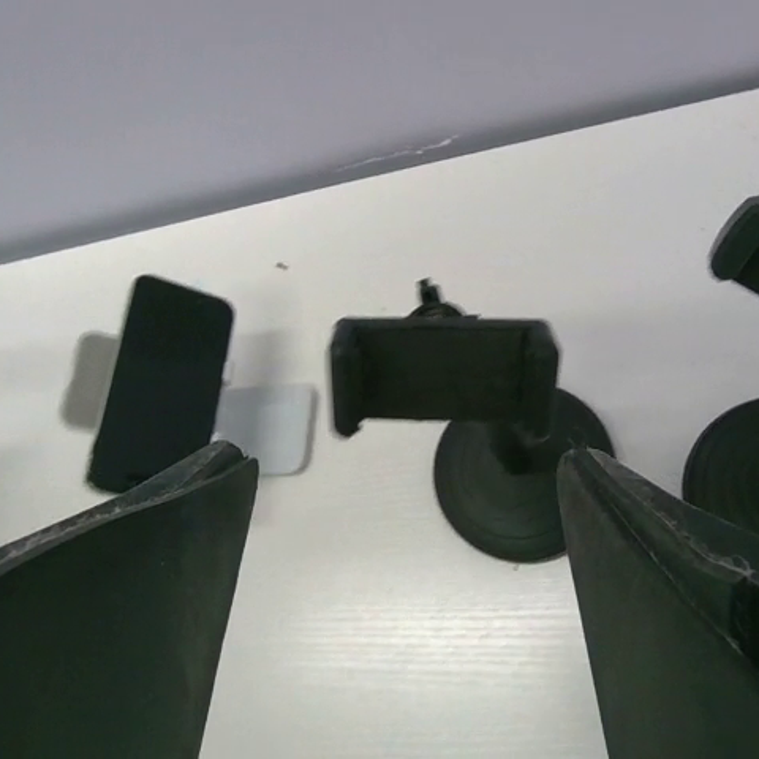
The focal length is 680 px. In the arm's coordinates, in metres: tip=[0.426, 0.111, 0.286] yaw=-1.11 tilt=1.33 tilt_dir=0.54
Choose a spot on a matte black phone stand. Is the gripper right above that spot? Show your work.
Matte black phone stand: at (437, 364)
Going straight down, the gripper lands at: (565, 606)
Gap right in the picture ≈ -0.010 m
Gap up in the picture ≈ 0.053 m
Picture right, in the arm's axes = (cos(yaw), sin(yaw)) = (cos(-1.11), sin(-1.11)) = (0.445, -0.896)
Picture up, in the arm's axes = (-sin(yaw), cos(yaw)) = (0.896, 0.445)
Move = gap right · picture right + gap up · picture up = -0.010 · (0.445, -0.896) + 0.053 · (0.896, 0.445) = (0.043, 0.033) m
Target = tip + move = (0.426, 0.111) + (0.043, 0.033) = (0.469, 0.144) m
Distance to move = √(0.043² + 0.033²) = 0.054 m
Lined up (within 0.02 m)? 0.054 ≥ 0.02, so no
